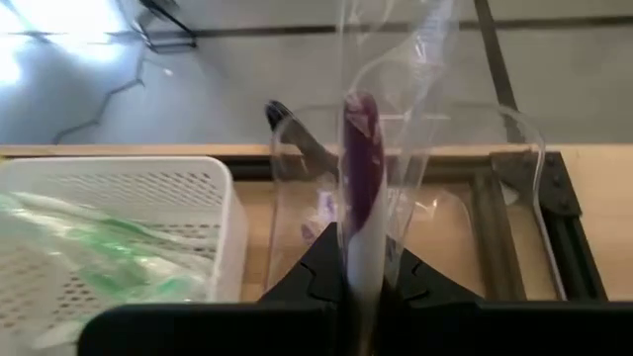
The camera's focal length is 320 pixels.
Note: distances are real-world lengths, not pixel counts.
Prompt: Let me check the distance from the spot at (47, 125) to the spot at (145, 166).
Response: Straight-line distance, the spot at (47, 125) to the spot at (145, 166): 1.78 m.

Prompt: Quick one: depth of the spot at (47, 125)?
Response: Seen from the camera, the spot at (47, 125) lies at a depth of 1.54 m.

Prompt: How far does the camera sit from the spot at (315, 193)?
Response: Along the camera's viewing axis, the spot at (315, 193) is 0.29 m out.

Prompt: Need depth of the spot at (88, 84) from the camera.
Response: The spot at (88, 84) has a depth from the camera of 1.66 m.

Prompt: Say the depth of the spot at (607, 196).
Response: The z-distance from the camera to the spot at (607, 196) is 0.27 m.

